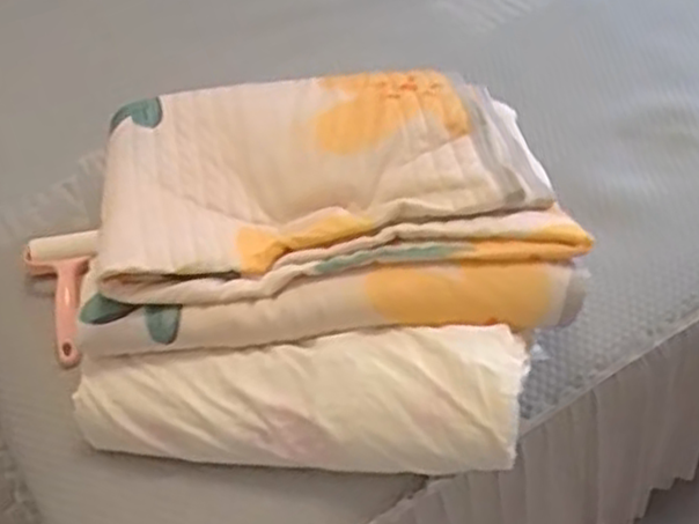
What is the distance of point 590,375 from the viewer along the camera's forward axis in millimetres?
895

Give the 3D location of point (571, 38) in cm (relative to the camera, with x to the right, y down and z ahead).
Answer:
(30.3, -30.5, 119.1)

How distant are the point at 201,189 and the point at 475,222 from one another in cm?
27.7

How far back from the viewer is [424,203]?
0.826 metres

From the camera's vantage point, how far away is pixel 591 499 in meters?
1.041

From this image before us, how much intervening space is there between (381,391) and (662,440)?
1.555ft

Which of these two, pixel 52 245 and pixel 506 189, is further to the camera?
pixel 52 245

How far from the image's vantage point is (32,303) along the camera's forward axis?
0.978m

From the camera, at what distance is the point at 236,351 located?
0.812 m

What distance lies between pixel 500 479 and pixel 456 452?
0.169 meters

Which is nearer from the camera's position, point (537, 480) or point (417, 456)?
point (417, 456)

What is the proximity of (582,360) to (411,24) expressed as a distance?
0.597 m

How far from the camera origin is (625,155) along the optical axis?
1.069m

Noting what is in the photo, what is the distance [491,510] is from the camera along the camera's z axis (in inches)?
36.51

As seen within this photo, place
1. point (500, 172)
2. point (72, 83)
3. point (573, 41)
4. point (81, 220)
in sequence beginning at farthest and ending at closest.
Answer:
point (72, 83)
point (573, 41)
point (81, 220)
point (500, 172)

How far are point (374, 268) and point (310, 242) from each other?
68mm

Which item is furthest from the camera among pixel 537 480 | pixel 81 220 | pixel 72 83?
pixel 72 83

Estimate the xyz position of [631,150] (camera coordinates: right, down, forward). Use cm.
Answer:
(34.6, -13.7, 107.3)

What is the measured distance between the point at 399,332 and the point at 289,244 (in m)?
0.135

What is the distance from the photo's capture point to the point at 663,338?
92.6 cm

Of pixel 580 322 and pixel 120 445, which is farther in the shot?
pixel 580 322

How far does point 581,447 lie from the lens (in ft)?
3.139

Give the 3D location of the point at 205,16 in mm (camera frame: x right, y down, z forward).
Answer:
(-236, -401, 1408)
